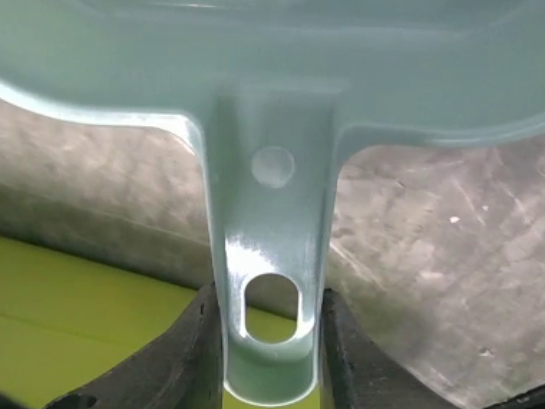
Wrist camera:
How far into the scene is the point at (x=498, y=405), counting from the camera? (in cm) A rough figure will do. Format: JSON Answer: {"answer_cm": 29}
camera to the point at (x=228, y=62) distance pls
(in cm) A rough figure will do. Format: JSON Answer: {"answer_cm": 11}
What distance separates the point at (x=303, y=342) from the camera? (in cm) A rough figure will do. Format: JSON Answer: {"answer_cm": 14}
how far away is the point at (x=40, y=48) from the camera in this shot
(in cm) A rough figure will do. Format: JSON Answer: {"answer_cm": 11}
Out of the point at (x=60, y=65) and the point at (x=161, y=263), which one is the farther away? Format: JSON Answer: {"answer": "point at (x=161, y=263)"}
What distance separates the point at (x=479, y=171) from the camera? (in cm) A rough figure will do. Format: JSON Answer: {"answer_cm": 16}
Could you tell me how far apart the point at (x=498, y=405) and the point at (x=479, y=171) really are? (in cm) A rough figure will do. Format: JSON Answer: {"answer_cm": 19}
